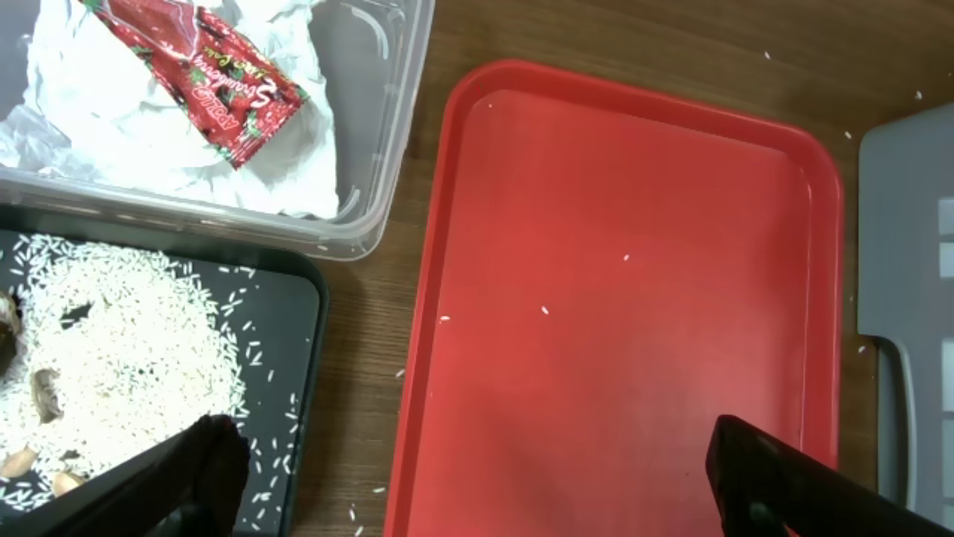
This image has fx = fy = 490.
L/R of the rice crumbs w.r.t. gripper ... left
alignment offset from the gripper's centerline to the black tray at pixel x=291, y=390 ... 4.3 inches left / 4.5 inches down
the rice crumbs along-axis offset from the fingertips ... 6.0 inches
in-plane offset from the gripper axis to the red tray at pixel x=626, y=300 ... 4.0 inches right / 3.6 inches down
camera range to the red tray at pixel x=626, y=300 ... 12.9 inches
